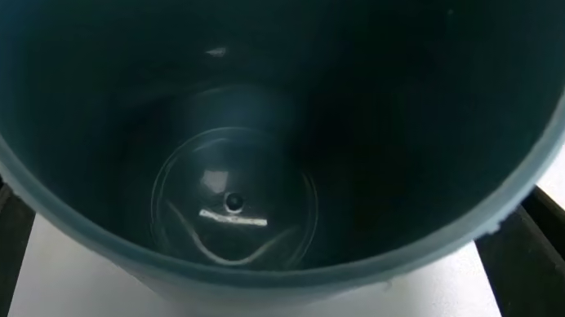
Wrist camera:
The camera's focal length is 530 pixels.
point (x=227, y=230) camera depth:
14 centimetres
farther from lens, point (x=328, y=215) or point (x=273, y=0):
point (x=328, y=215)
farthest of point (x=162, y=38) and point (x=291, y=127):
point (x=291, y=127)
